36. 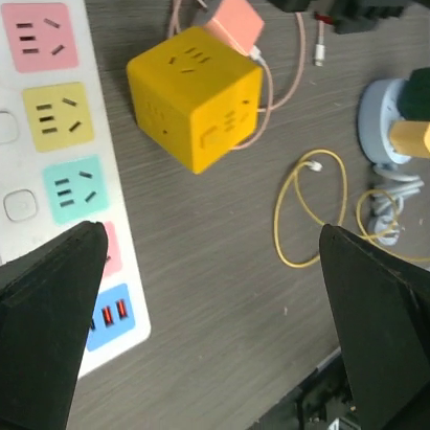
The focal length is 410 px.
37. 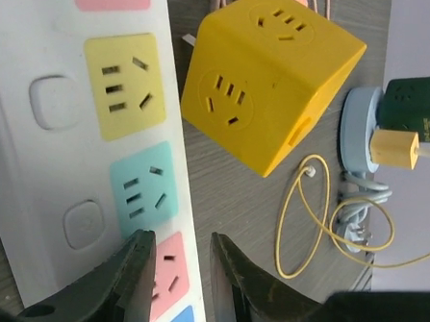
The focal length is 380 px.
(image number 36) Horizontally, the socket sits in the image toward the left.
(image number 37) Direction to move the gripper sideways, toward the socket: left.
